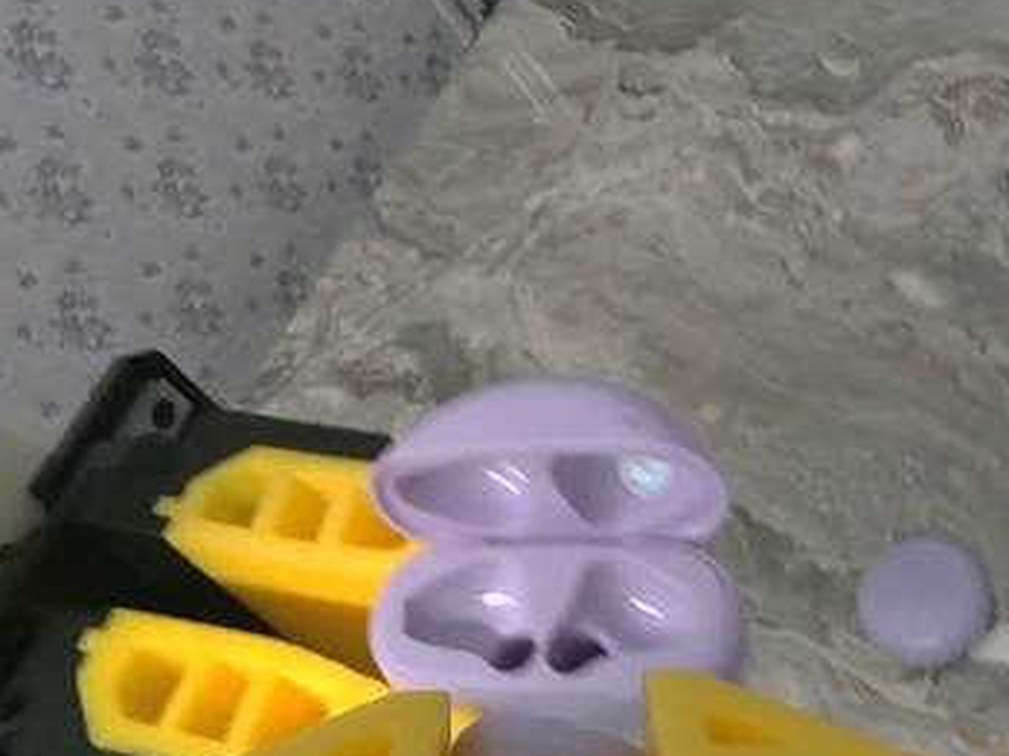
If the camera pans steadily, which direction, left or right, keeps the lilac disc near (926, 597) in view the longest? right
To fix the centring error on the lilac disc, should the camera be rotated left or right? right
